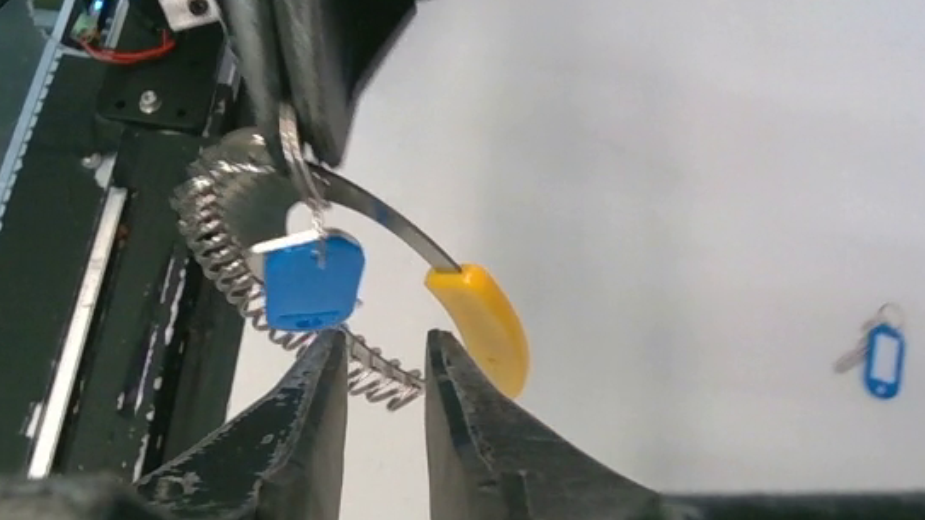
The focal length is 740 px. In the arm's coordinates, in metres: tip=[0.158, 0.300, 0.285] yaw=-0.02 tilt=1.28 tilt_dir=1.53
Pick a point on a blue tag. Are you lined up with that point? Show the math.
Blue tag: pixel (884, 338)
Where the gripper would land if it went straight down: (362, 481)
Error right in the image ~ 0.331 m
Error up in the image ~ 0.087 m
Image right, in the arm's axes = (cos(yaw), sin(yaw)) = (cos(-0.02), sin(-0.02)) = (1.000, -0.020)
Image up, in the arm's axes = (-sin(yaw), cos(yaw)) = (0.020, 1.000)
Move = error right * image right + error up * image up = 0.331 * (1.000, -0.020) + 0.087 * (0.020, 1.000) = (0.333, 0.080) m
Target = tip + move = (0.158, 0.300) + (0.333, 0.080) = (0.491, 0.380) m
Distance to move = sqrt(0.333**2 + 0.080**2) = 0.342 m
Lined up (within 0.02 m)? 0.342 >= 0.02, so no
